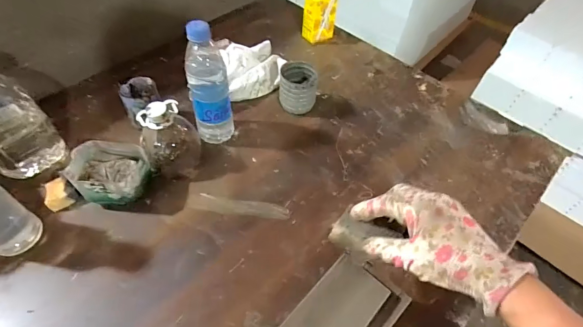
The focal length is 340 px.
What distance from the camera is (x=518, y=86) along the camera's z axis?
1166 mm

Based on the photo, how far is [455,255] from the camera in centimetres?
28.3

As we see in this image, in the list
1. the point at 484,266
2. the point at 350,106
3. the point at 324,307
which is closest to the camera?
the point at 484,266

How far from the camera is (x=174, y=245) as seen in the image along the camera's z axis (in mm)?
500

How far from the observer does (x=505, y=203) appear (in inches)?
22.66

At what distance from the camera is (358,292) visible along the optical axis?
355 millimetres

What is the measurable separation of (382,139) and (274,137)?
19.9 cm

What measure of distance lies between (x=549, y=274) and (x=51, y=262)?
1517 millimetres

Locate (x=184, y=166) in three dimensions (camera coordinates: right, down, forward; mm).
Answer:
(-176, 4, 564)

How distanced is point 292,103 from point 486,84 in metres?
0.932

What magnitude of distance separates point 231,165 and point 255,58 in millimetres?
239

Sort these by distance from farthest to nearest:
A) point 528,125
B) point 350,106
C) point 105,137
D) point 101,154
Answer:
point 528,125 → point 350,106 → point 105,137 → point 101,154

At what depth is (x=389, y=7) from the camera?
135.3 cm

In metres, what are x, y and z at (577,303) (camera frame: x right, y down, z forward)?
(1.032, 0.506, 1.239)

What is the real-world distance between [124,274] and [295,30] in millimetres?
636

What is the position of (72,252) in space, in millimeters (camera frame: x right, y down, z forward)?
(-313, 128, 491)

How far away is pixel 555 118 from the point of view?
1.142m

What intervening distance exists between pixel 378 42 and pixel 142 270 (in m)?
1.322

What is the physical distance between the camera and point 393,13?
1363mm

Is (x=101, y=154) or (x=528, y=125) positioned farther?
(x=528, y=125)

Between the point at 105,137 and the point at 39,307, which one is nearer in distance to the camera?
the point at 39,307

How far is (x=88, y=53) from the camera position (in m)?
0.674
